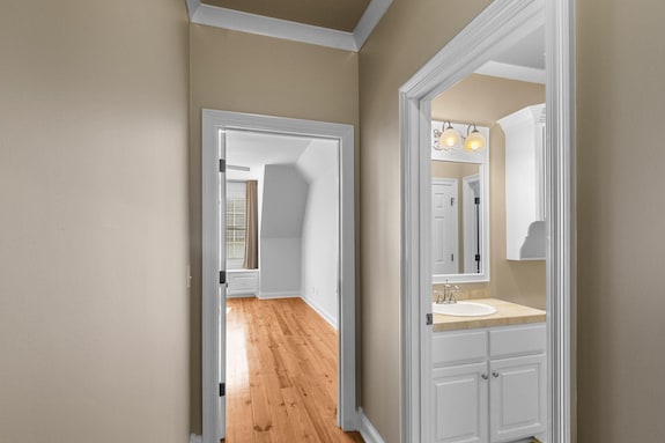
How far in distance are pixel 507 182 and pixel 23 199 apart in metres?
2.82

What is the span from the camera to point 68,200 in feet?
2.19

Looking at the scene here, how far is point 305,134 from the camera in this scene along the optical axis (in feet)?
7.86

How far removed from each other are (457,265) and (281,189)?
4.51 m

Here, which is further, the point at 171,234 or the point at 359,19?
the point at 359,19

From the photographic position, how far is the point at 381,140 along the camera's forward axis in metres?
2.11

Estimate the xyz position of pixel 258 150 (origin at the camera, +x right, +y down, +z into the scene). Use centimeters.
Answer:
(-109, -104, 531)

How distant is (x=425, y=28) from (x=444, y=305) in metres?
1.78

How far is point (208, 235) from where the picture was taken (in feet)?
7.17

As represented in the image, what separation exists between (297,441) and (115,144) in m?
2.12

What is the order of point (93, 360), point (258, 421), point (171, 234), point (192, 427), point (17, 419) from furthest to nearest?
point (258, 421), point (192, 427), point (171, 234), point (93, 360), point (17, 419)

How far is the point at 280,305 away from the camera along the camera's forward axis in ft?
22.0

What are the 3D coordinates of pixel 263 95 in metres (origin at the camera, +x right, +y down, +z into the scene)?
(-0.45, -0.81, 2.33)

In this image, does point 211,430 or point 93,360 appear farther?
point 211,430

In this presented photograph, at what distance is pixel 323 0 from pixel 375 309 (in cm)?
187

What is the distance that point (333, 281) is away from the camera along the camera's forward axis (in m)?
5.41

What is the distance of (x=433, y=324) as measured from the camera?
6.36 ft

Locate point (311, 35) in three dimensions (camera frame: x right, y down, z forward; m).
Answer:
(-0.14, -1.25, 2.41)

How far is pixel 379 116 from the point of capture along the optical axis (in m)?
2.13

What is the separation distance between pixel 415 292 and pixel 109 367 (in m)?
1.30

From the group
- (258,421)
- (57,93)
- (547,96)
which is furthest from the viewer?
(258,421)

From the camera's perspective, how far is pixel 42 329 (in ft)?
1.89

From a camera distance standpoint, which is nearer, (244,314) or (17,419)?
(17,419)
